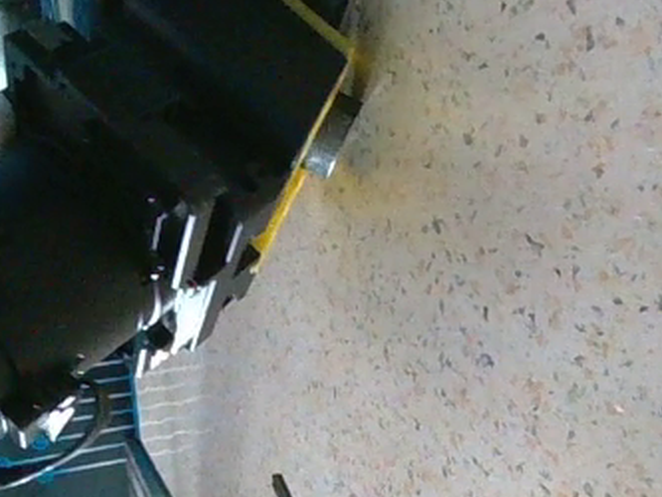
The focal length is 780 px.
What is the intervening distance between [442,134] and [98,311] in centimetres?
9.5

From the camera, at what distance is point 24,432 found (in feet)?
0.54

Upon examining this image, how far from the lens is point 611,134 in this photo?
0.15m

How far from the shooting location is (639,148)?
0.14 meters

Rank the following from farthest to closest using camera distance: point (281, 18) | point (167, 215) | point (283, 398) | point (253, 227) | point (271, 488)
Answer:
point (271, 488) > point (283, 398) > point (281, 18) > point (253, 227) > point (167, 215)

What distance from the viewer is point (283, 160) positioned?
19.3cm

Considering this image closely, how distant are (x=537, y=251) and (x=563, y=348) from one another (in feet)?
0.07

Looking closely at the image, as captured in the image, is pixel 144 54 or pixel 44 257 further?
pixel 144 54

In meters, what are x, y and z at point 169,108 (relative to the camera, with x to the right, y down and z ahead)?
(-0.035, -0.030, 0.170)

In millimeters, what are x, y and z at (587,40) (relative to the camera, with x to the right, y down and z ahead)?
(49, -39, 152)

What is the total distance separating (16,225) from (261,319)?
0.630ft

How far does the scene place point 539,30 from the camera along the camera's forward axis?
0.16m

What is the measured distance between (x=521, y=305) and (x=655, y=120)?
5.4cm

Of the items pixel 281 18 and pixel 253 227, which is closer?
pixel 253 227

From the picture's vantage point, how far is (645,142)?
0.461 ft

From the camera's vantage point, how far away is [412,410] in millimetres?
228

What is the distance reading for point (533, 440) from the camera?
0.18 m

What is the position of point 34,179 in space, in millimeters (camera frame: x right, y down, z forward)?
(-66, -15, 174)

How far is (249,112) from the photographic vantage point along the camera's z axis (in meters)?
0.19

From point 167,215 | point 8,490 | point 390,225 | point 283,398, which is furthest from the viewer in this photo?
point 8,490

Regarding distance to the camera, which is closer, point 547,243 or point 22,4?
point 547,243

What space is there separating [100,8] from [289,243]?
0.13 m

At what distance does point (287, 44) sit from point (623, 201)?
3.86 inches
